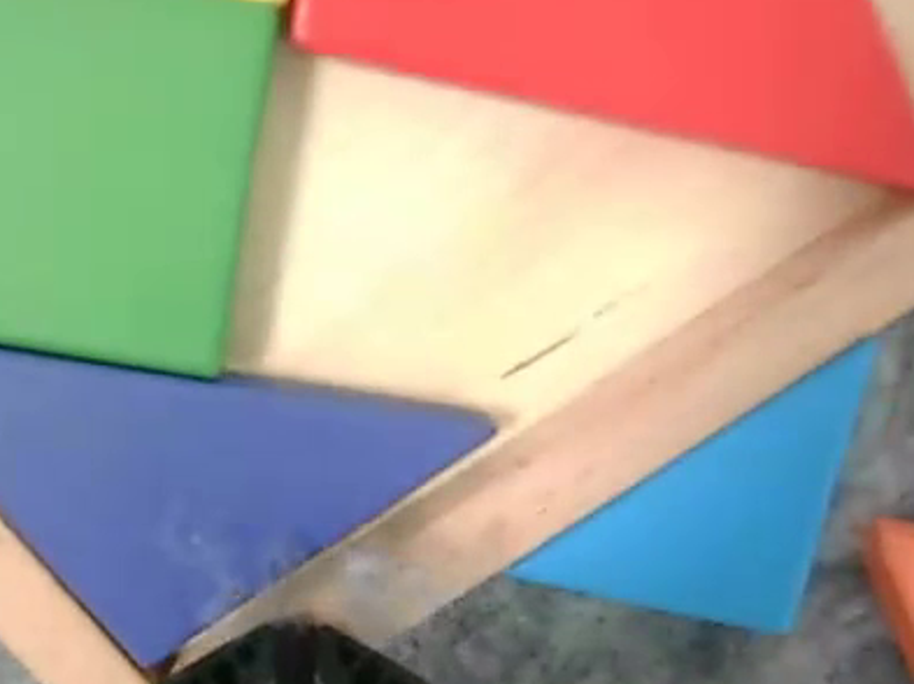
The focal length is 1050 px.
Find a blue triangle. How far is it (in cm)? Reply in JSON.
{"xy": [168, 464], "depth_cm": 11.2}
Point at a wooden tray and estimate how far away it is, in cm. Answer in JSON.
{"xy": [631, 422], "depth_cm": 11.7}
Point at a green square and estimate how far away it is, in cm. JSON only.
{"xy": [52, 150], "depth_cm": 10.1}
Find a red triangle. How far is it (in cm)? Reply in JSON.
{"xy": [608, 24], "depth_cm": 10.2}
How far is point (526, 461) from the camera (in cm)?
11.7
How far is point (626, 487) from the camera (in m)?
0.117
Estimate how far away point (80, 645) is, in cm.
11.8
